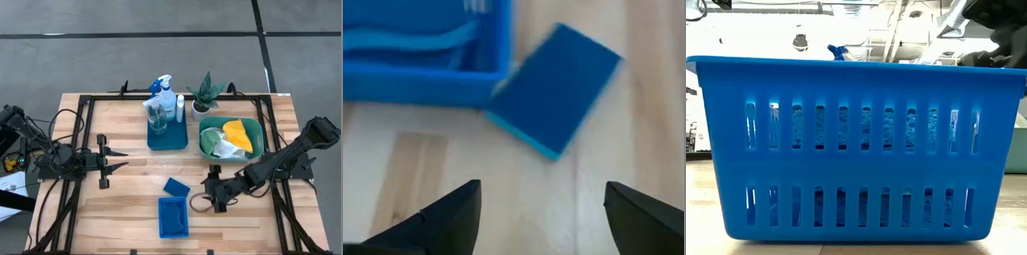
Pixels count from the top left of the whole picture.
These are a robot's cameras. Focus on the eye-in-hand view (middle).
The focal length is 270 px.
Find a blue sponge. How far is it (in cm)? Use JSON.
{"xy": [556, 89], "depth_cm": 21.0}
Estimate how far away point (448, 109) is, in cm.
20.4
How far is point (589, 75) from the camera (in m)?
0.218
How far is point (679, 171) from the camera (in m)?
0.204
